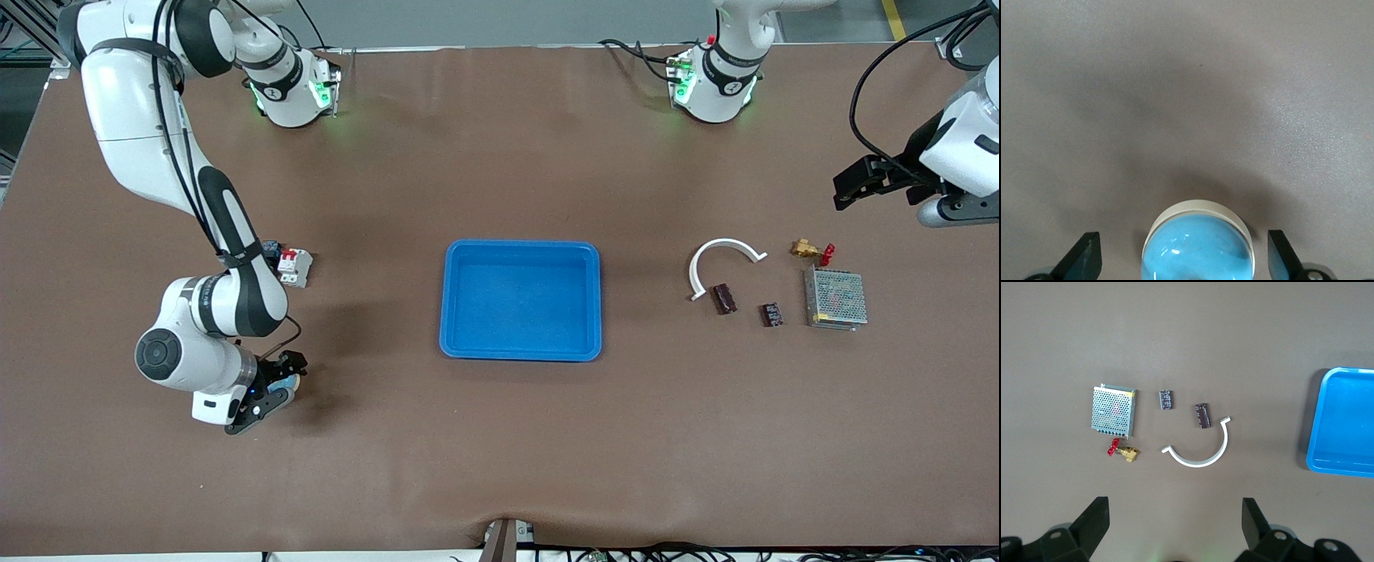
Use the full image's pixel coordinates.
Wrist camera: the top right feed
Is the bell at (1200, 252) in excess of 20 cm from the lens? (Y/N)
N
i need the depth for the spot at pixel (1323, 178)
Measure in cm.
approximately 15.5 cm
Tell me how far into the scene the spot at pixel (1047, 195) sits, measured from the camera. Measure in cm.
approximately 17.8 cm
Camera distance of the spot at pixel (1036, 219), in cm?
approximately 18.1 cm
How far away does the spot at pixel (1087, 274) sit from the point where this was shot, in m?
approximately 0.137 m
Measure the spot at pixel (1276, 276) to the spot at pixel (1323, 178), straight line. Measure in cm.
approximately 5.9 cm
